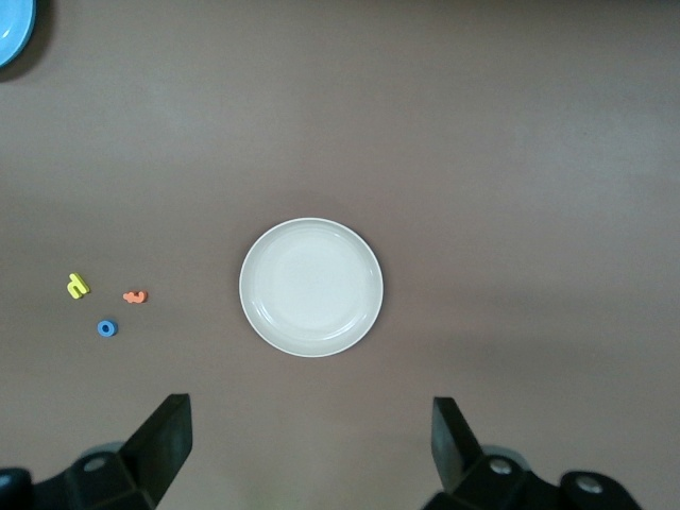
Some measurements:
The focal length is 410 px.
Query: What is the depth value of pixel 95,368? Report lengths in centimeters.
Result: Roughly 62.7 centimeters.
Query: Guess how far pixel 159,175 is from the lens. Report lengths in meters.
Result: Roughly 0.573 meters.
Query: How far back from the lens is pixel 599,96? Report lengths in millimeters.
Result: Roughly 538 millimeters.
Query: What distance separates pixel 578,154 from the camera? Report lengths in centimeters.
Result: Roughly 55.1 centimeters.
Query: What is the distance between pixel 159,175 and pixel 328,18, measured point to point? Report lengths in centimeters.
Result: Roughly 31.1 centimeters.
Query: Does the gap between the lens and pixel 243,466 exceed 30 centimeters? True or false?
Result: True.
